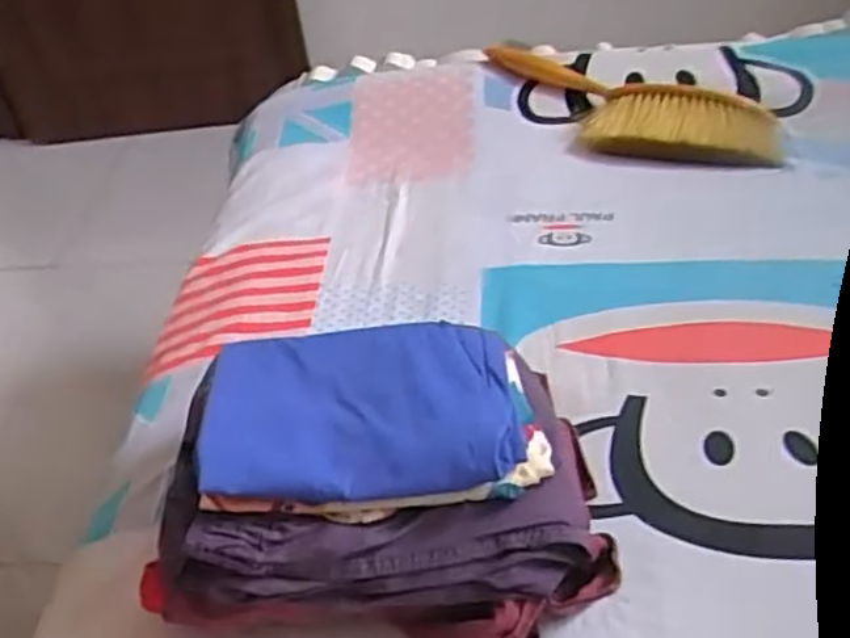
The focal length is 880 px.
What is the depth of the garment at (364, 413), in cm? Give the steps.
Edge pixels: (197, 448), (529, 411)
True size across the line of sight: about 23.2 cm
Apparent size = sqrt((529 - 197)^2 + (448 - 411)^2) = 334 px
Distance = focal length * true size / apparent size = 880 * 23.2 / 334 = 61.1 cm
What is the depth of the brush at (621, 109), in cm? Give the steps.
Edge pixels: (490, 62), (779, 125)
True size across the line of sight: about 36.8 cm
Apparent size = sqrt((779 - 490)^2 + (125 - 62)^2) = 296 px
Distance = focal length * true size / apparent size = 880 * 36.8 / 296 = 109.4 cm
